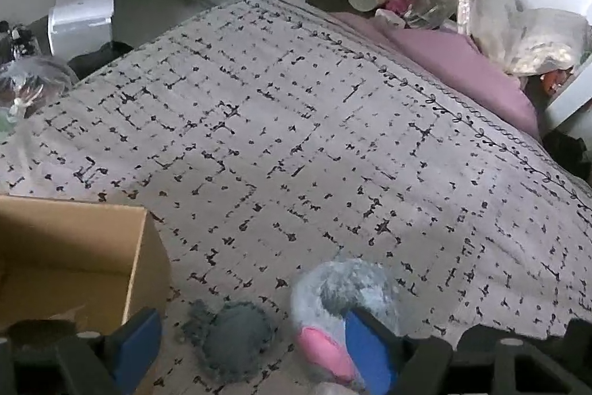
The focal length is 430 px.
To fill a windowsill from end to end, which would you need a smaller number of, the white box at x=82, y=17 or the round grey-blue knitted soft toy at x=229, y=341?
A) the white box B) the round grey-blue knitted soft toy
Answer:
A) the white box
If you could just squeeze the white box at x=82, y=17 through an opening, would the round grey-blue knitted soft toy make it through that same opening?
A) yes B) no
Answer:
A) yes
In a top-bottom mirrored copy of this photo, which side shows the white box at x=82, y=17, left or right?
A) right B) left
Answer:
B) left
